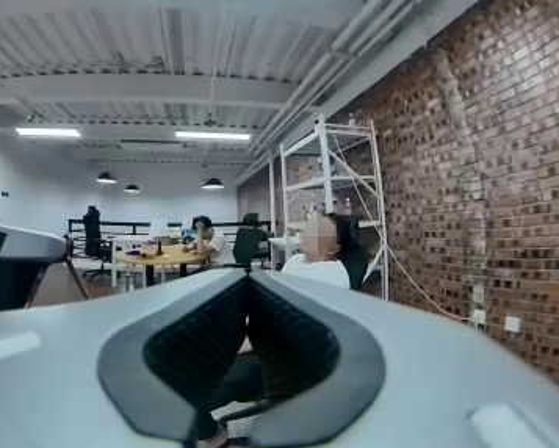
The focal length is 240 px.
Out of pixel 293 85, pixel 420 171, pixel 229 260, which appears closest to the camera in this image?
pixel 420 171

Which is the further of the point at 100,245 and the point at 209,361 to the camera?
the point at 100,245

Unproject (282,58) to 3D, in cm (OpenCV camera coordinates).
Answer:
(8.3, -194.3, 236.8)

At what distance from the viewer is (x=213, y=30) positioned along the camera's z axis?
1.76m

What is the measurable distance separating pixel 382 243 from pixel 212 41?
267.4 centimetres

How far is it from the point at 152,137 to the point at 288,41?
10.229ft

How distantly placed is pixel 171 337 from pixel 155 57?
10.164 ft

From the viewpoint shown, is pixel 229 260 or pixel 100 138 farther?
pixel 100 138

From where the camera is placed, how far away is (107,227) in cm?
404.2

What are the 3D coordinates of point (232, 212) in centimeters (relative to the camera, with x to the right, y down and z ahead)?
(-97.4, -22.4, 492.1)

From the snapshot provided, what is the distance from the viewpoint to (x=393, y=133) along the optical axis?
193.8 centimetres

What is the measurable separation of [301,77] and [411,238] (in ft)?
7.97

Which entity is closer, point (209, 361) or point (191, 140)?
point (209, 361)

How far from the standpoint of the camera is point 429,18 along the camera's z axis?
4.049 ft

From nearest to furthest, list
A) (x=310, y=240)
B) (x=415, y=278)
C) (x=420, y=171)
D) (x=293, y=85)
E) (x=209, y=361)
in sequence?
(x=209, y=361) < (x=310, y=240) < (x=420, y=171) < (x=415, y=278) < (x=293, y=85)

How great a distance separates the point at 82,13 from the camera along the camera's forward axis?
1.15 meters

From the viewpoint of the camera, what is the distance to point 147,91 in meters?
2.40

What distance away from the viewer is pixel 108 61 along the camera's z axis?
1.96 m

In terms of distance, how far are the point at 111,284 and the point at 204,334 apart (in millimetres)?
4225

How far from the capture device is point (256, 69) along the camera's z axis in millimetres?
2578

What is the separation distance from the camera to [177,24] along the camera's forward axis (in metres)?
1.60

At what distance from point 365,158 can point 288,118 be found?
1.55 m

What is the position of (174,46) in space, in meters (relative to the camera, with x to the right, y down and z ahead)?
(-1.136, -1.888, 1.921)
